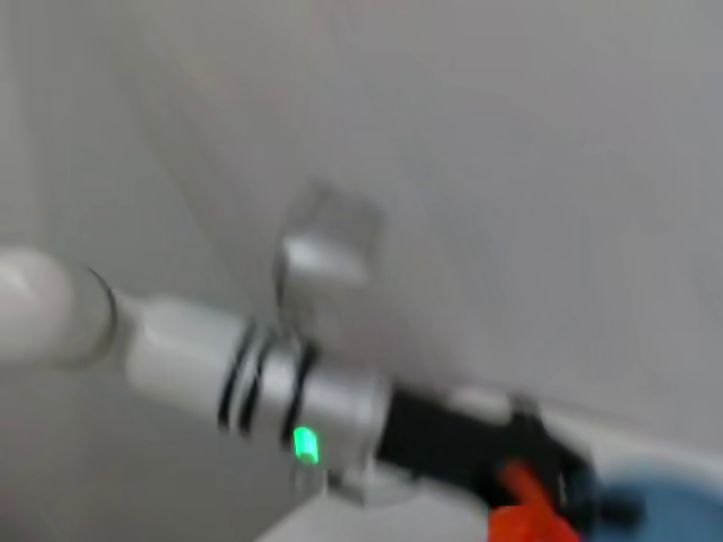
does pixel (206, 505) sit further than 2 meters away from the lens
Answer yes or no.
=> no
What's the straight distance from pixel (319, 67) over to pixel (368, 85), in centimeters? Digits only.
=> 7.4
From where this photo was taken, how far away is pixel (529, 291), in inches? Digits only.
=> 25.6
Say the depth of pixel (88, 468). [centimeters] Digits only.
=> 120.4
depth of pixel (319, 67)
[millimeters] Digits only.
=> 703
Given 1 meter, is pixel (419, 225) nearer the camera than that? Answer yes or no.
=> yes
